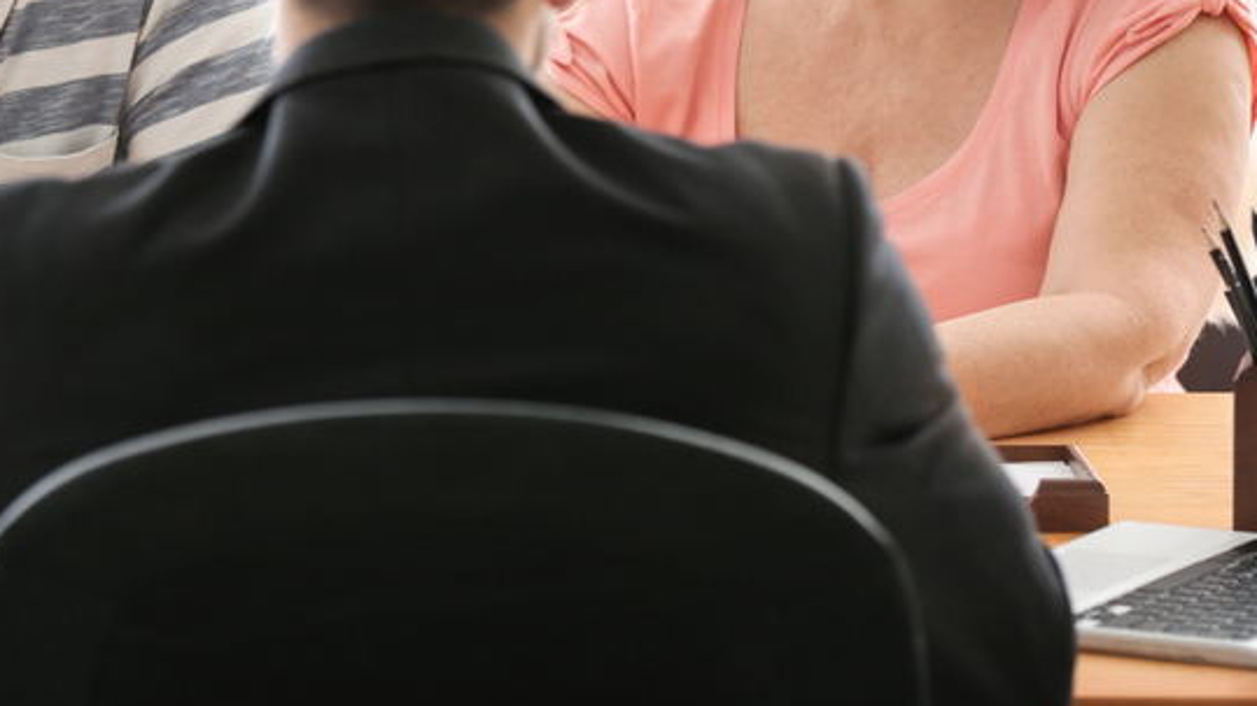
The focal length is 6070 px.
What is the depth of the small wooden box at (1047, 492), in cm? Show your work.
Edge pixels: (996, 444), (1108, 523)
True size ≈ 8.4 cm
Size in the image = √((1108 − 996)² + (523 − 444)²) = 137 px
Distance from the camera = focal length × true size ÷ size in the image = 6070 × 8.4 ÷ 137 = 372.2 cm
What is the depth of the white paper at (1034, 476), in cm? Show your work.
Edge pixels: (1009, 476), (1074, 473)
True size ≈ 4.0 cm
Size in the image = √((1074 − 1009)² + (476 − 473)²) = 65 px
Distance from the camera = focal length × true size ÷ size in the image = 6070 × 4.0 ÷ 65 = 373.5 cm
